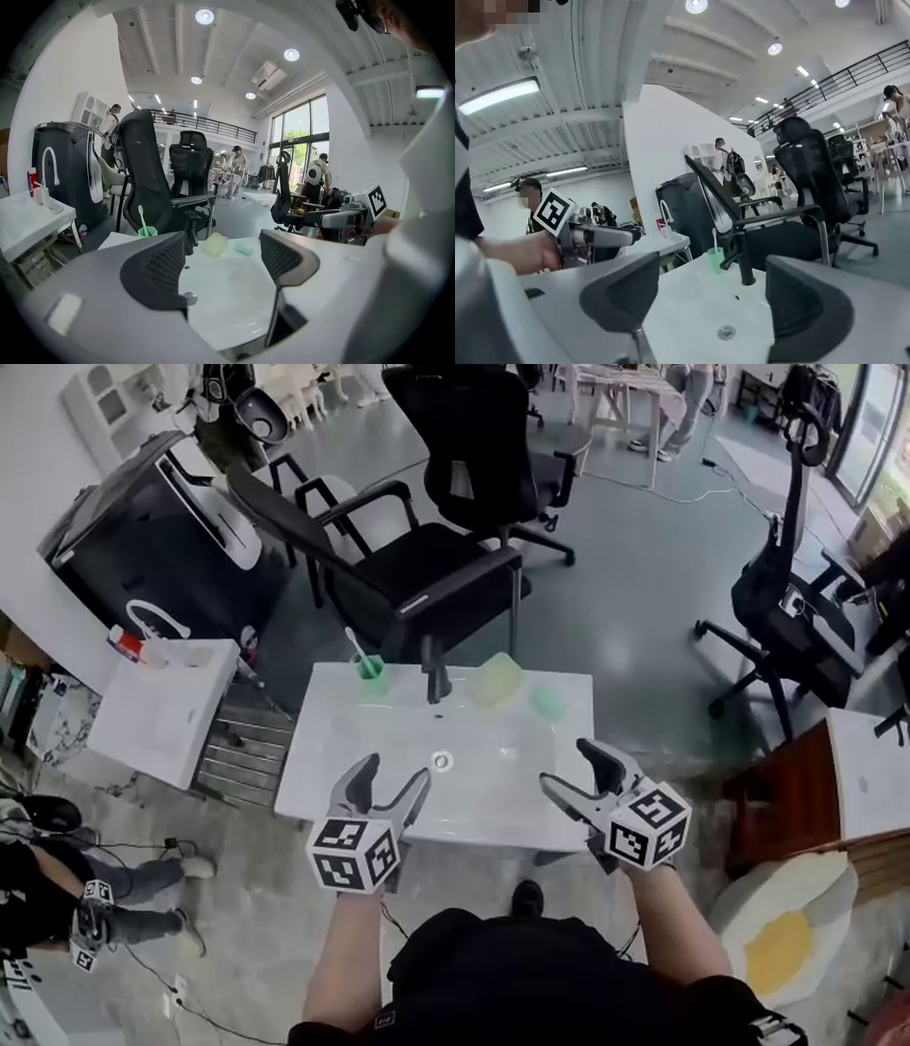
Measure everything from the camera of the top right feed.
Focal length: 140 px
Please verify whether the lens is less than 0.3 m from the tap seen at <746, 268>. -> No.
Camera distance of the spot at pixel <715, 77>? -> About 5.73 m.
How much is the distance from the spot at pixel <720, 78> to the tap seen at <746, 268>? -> About 7.64 m.
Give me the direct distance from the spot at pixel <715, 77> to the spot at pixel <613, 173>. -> About 5.94 m.
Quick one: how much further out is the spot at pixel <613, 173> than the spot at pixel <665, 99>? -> About 1.43 m.
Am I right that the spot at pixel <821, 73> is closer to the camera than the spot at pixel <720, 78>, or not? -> Yes.
